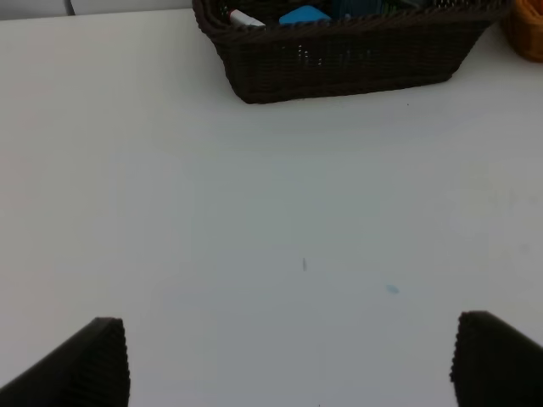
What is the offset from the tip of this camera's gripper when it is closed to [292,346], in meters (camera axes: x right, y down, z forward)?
(0.008, 0.066, 0.230)

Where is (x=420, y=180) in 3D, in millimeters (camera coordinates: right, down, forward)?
(127, -23, 454)

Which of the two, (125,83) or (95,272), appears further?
(125,83)

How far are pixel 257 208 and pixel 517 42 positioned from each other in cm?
35.9

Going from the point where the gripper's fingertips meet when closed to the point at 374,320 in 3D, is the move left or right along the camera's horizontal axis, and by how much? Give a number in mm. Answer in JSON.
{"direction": "right", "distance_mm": 67}

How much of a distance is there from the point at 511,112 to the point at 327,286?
27.9 centimetres

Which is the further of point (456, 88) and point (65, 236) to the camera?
point (456, 88)

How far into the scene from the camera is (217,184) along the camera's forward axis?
1.461 feet

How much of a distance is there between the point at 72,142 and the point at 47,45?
0.161 meters

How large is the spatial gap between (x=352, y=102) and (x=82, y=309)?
316mm

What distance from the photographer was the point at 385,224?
423 millimetres

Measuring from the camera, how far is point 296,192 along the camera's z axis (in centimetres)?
44.2

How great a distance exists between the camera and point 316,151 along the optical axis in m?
0.474

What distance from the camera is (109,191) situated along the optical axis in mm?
437

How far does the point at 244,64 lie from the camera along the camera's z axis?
17.99 inches

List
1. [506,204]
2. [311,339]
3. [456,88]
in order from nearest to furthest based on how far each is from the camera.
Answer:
[311,339]
[506,204]
[456,88]

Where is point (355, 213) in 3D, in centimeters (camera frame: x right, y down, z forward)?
(6.7, 0.6, 43.0)

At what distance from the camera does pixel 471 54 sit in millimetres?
574

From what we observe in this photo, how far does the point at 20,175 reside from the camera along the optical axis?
0.445 m

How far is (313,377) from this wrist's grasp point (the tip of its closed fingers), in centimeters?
23.4

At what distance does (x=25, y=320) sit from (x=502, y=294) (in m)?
0.343

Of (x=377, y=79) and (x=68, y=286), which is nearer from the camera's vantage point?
(x=68, y=286)

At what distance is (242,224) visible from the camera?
1.375 ft

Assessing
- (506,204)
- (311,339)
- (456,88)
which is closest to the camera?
(311,339)

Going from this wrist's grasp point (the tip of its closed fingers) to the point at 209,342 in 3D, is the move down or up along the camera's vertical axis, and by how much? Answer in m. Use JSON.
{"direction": "down", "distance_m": 0.063}

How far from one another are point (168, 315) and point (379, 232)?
177 mm

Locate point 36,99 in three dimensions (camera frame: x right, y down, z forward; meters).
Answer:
(-0.233, -0.104, 0.507)
